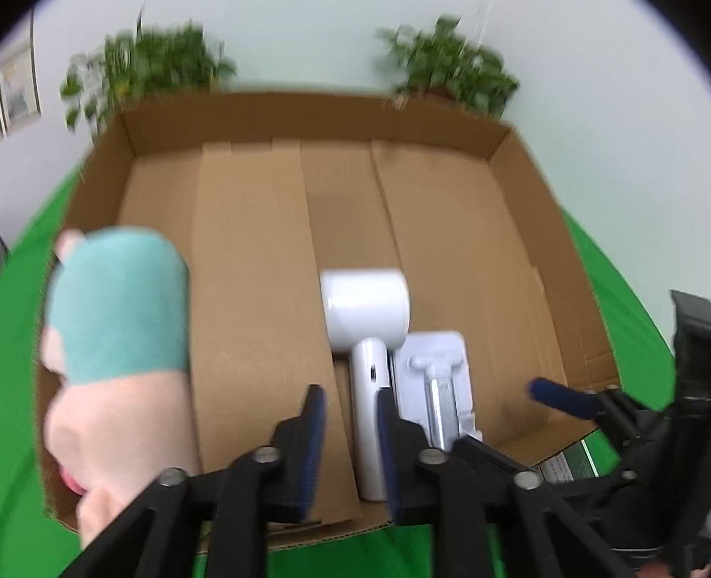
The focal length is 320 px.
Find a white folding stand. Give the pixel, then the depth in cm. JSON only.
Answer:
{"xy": [442, 383], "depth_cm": 21.7}

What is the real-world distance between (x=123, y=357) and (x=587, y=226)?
87.4cm

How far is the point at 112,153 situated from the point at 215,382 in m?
0.241

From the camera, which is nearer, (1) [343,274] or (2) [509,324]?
(1) [343,274]

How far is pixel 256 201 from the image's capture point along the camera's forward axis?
19.3 centimetres

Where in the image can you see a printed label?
(568, 465)

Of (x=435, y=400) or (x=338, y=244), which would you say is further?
(x=338, y=244)

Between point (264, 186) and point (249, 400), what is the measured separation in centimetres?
13.8

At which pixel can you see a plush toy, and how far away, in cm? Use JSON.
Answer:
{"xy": [117, 327], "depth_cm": 11.7}

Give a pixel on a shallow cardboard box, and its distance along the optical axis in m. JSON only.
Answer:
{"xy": [256, 265], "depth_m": 0.174}

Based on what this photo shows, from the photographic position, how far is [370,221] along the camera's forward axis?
11.24 inches

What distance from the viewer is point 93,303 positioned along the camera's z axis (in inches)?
4.47

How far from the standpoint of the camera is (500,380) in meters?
0.250

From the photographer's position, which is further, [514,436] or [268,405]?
[514,436]

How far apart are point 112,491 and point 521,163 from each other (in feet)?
1.507

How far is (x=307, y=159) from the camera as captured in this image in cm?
30.0

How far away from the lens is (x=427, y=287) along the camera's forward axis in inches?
10.64

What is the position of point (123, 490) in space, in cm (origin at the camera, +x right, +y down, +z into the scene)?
(-10.9, 9.2, 9.2)

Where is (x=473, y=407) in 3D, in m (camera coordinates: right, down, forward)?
(0.099, 0.097, 0.235)

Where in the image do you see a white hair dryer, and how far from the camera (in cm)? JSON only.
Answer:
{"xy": [368, 347], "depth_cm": 19.6}

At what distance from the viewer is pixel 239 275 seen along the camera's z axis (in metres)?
0.169

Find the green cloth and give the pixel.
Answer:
(5, 368)

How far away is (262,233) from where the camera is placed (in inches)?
7.25
